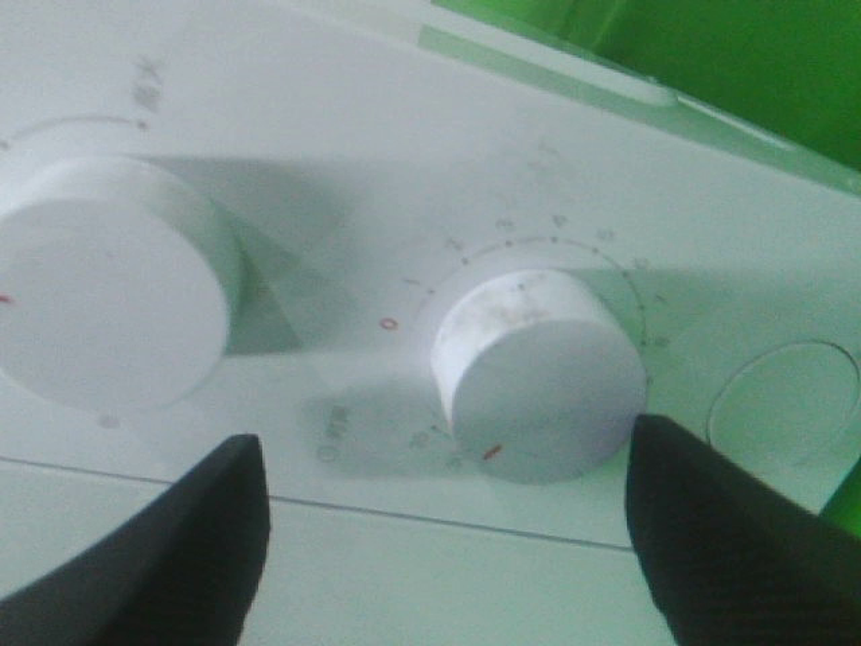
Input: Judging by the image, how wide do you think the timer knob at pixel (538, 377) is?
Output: about 0.035 m
